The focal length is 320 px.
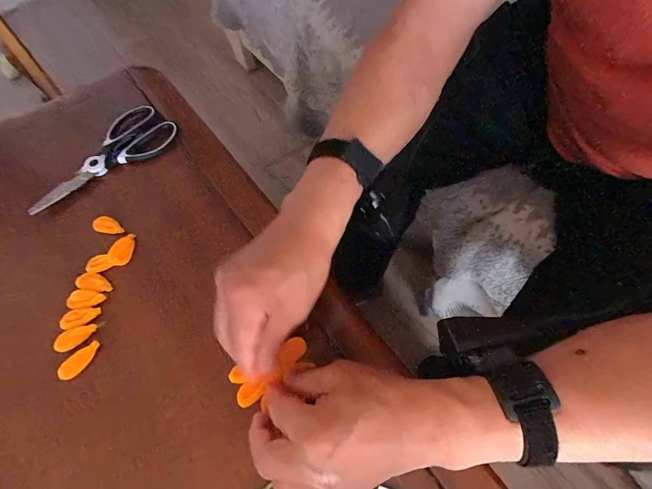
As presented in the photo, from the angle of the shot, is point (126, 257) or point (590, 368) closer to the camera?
point (590, 368)

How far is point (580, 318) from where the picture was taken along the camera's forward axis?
38.6cm

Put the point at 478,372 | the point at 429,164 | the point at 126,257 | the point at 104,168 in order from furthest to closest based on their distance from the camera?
the point at 429,164
the point at 104,168
the point at 126,257
the point at 478,372

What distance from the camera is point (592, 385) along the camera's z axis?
203mm

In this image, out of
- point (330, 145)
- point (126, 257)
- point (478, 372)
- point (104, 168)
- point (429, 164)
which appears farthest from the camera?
point (429, 164)

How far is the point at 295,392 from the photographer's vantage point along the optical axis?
0.26m

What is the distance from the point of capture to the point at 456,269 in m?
0.58

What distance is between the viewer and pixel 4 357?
48.0cm

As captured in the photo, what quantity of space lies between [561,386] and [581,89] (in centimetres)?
28.0

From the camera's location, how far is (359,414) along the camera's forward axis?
216 mm

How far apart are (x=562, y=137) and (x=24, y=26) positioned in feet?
4.08

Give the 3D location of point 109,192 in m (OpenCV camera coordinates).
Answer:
(-0.286, -0.068, 0.423)

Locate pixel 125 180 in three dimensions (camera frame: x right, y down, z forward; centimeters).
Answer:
(-26.6, -8.5, 42.5)

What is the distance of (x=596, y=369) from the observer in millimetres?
211

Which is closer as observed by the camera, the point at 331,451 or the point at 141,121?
the point at 331,451

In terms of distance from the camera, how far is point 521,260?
1.639 ft

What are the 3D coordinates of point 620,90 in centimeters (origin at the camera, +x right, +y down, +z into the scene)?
(24.6, -12.9, 26.7)

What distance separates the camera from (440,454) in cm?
21.9

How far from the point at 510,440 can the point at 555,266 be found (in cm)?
30.0

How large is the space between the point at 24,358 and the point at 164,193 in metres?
0.35

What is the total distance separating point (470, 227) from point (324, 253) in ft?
1.21

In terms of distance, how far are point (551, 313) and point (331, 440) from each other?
347 millimetres

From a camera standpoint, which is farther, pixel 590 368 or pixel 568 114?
pixel 568 114
